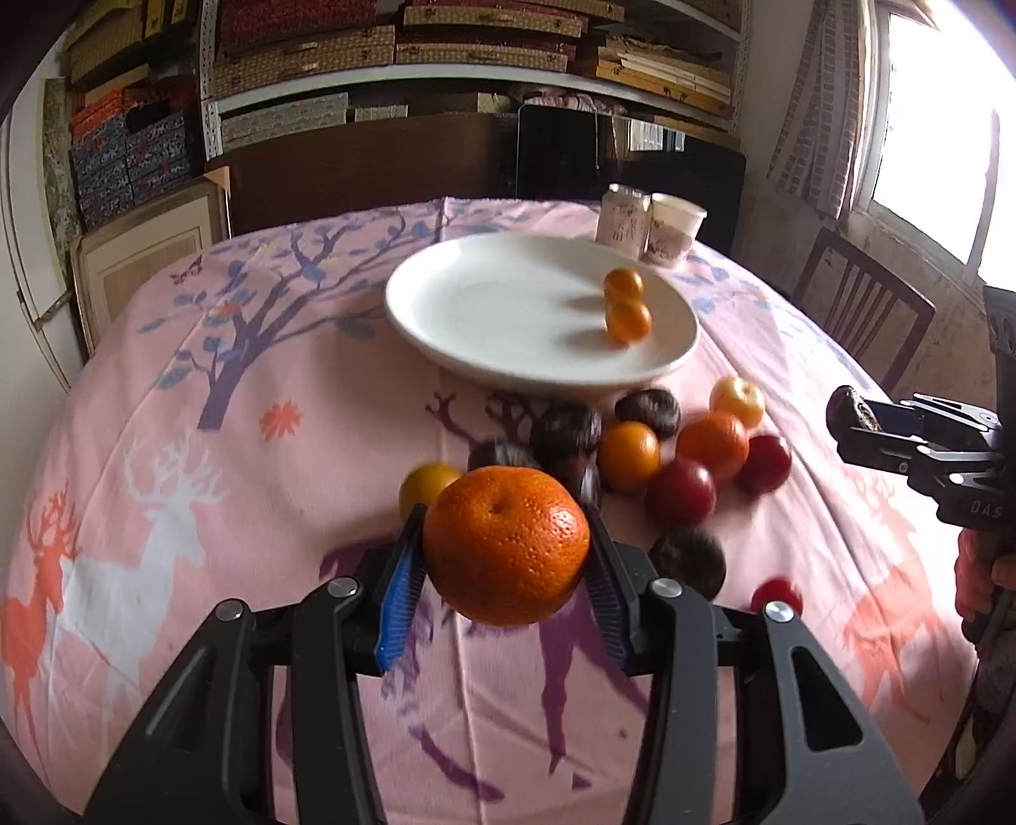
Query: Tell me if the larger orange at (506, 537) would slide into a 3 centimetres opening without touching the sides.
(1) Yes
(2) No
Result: 2
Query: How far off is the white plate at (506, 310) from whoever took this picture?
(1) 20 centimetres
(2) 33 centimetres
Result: 2
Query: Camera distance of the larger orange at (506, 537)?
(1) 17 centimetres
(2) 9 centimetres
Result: 2
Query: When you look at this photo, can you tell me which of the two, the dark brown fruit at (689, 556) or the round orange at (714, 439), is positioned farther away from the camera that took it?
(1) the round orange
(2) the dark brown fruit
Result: 1
